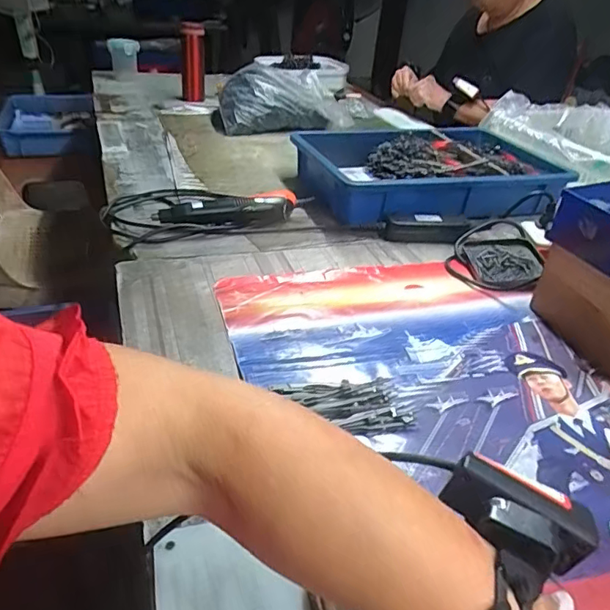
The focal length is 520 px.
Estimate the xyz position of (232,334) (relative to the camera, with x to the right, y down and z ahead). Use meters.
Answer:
(-0.078, 0.032, 0.556)

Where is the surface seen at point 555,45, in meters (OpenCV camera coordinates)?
(0.613, -0.636, 1.263)

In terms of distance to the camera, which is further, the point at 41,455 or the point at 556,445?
the point at 556,445

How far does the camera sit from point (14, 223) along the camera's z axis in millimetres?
1314

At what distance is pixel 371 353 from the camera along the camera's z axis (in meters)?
0.543

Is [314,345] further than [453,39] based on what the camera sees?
No

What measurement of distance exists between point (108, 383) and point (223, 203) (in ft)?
1.875

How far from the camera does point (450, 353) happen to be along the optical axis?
55.4cm

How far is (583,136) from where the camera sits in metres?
1.229

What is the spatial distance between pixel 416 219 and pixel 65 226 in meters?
0.948

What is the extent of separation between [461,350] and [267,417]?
375 mm

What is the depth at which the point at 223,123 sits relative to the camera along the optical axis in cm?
117.7

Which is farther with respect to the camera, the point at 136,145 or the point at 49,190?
the point at 49,190

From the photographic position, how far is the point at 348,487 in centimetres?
22.1

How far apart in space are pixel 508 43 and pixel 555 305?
0.944 meters

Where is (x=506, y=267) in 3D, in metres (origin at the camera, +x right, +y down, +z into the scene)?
(0.278, -0.051, 0.709)

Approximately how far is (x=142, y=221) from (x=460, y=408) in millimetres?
506

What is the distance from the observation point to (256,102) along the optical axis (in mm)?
1170

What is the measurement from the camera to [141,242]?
2.298 feet

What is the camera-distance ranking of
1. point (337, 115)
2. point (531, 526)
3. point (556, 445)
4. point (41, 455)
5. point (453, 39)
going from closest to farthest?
1. point (41, 455)
2. point (531, 526)
3. point (556, 445)
4. point (337, 115)
5. point (453, 39)

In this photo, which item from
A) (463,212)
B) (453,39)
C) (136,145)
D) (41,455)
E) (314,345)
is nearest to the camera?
(41,455)

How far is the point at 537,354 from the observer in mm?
568

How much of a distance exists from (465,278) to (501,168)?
0.278m
